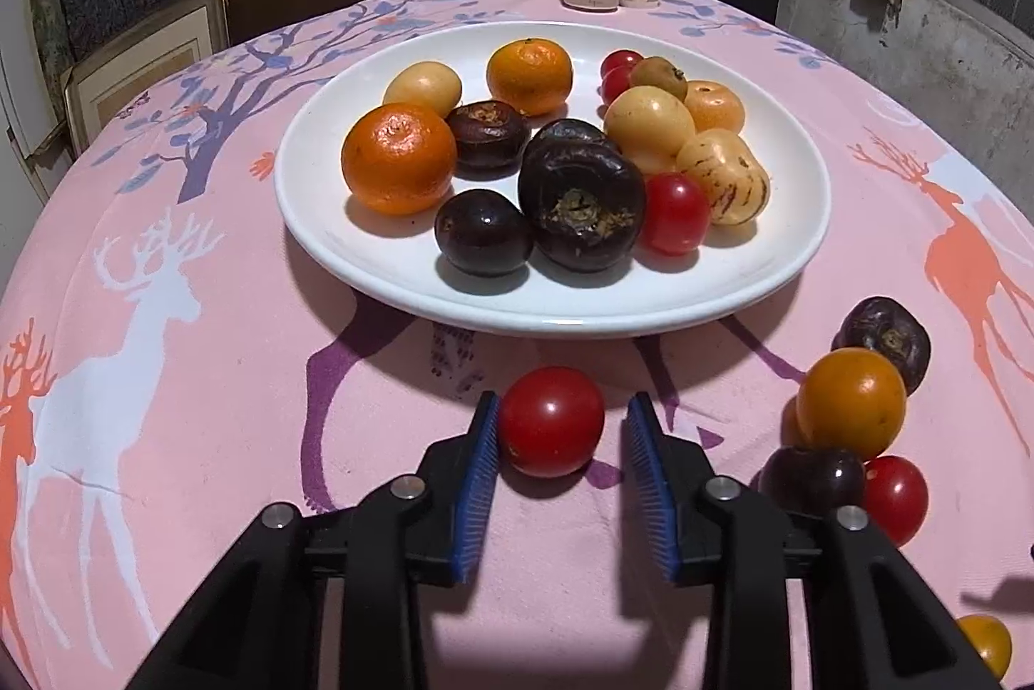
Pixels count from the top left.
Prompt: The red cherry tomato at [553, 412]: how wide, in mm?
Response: 27 mm

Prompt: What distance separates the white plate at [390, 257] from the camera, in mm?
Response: 150 mm

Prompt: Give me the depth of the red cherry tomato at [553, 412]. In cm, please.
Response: 10 cm

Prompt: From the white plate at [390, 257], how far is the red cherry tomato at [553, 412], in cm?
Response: 9 cm

